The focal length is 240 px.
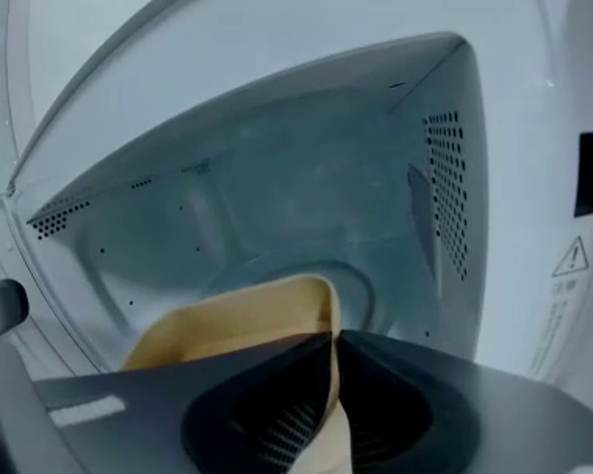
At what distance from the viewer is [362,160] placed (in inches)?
11.38

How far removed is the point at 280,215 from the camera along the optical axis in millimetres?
358

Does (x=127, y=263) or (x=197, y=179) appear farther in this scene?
(x=197, y=179)

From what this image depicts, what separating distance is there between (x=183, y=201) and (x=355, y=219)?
9.48 inches

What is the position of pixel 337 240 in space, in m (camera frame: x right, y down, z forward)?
(0.059, 0.005, 0.341)

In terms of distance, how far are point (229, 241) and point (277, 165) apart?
5.62 inches

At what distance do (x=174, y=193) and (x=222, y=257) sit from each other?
118mm

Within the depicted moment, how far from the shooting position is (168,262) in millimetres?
297

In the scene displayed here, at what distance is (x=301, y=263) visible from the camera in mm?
331

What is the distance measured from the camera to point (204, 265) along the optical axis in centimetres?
34.3

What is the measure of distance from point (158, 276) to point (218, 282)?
0.09 m

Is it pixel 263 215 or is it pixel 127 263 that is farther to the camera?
pixel 263 215

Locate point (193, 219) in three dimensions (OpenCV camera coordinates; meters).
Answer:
(-0.147, -0.023, 0.332)

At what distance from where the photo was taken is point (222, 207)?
0.37 metres

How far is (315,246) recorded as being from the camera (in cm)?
34.8

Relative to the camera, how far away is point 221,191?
0.36 meters
